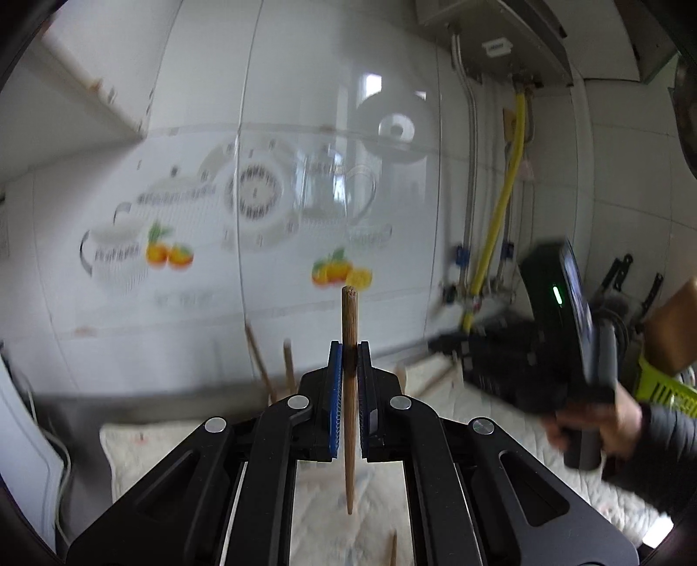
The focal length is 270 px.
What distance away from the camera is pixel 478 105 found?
43.5 centimetres

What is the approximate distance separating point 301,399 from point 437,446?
4.4 cm

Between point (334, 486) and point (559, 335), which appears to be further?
point (334, 486)

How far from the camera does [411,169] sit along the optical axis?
1.322 feet

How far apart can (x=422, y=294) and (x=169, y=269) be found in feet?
1.371

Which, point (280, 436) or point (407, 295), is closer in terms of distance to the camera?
point (280, 436)

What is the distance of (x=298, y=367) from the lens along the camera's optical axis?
0.409m

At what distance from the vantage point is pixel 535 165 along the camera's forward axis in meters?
0.518

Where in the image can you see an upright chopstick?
(348, 392)

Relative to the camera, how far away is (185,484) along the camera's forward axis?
4.6 cm

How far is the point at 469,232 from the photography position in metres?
0.449

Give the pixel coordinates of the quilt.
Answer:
(130,453)

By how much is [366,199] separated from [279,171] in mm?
133

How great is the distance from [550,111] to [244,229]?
0.738m

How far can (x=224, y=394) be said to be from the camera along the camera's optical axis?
1.119 feet

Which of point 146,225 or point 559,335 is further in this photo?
point 146,225

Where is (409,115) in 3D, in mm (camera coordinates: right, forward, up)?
(94, 373, 273)

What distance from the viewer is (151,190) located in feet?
0.798

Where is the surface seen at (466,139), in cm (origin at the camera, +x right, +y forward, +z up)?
(22.6, 44.2, 28.2)
